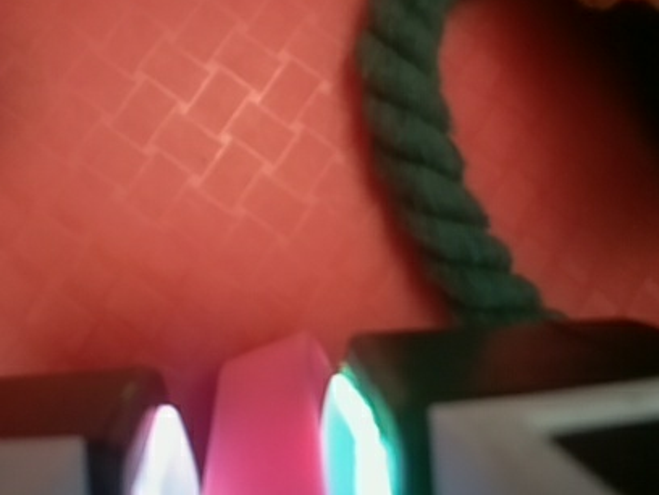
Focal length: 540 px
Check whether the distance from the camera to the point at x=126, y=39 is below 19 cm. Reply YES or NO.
YES
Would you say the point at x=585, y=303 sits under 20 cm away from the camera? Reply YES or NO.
YES
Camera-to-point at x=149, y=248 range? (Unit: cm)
Approximately 7.9 cm
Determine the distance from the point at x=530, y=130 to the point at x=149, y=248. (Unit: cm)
Approximately 6.7 cm
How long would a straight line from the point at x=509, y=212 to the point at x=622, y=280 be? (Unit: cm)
Approximately 2.5 cm
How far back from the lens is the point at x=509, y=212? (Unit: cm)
Approximately 9.3 cm
